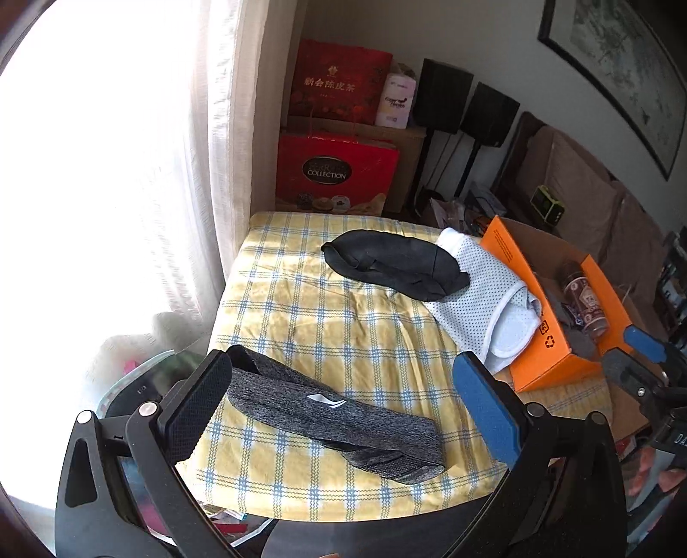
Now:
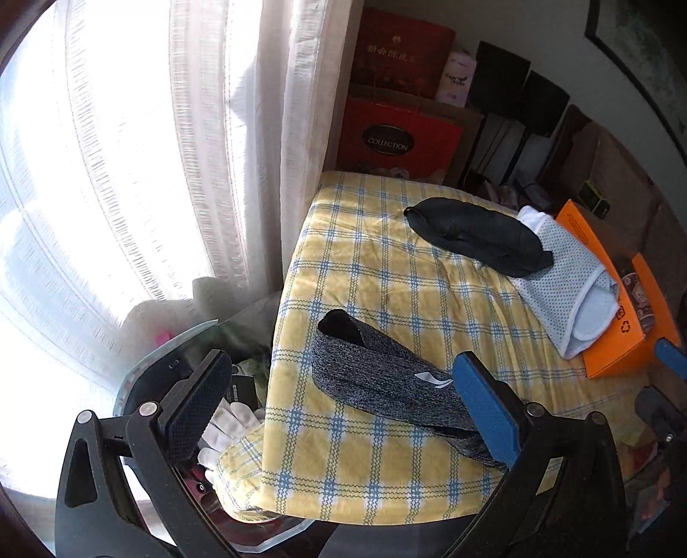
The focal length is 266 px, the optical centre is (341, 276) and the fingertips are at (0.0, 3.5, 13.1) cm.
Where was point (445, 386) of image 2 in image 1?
[338, 406]
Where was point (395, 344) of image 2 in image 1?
[289, 371]
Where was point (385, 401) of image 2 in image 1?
[284, 418]
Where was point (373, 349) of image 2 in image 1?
[266, 375]
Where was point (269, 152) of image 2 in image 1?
[207, 199]
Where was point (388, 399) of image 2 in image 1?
[287, 416]
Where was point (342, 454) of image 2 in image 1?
[252, 458]
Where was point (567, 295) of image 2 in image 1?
[482, 314]
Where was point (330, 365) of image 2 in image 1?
[236, 387]
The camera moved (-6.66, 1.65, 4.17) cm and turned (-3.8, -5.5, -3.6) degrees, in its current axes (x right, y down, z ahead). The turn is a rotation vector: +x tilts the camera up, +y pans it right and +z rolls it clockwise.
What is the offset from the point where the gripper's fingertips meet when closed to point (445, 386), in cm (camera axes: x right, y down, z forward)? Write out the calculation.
In image 1: (338, 406)
Lens distortion: too large to triangulate
Estimated depth ~ 17.6 cm
Right of the camera ~ 7.8 cm
Down from the camera ~ 8.2 cm
From the fingertips = (right, down, depth) - fingertips = (7.8, 8.2, 17.6) - (0.0, 3.5, 13.1) = (7.8, 4.7, 4.5) cm
Is that point where the fingertips would close? no
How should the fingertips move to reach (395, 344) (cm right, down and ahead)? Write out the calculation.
In image 1: (289, 371)
Lens distortion: too large to triangulate
Estimated depth ~ 18.0 cm
Right of the camera ~ 3.8 cm
Down from the camera ~ 4.8 cm
From the fingertips = (right, down, depth) - fingertips = (3.8, 4.8, 18.0) - (0.0, 3.5, 13.1) = (3.8, 1.3, 4.9) cm
Is that point where the fingertips would close? no
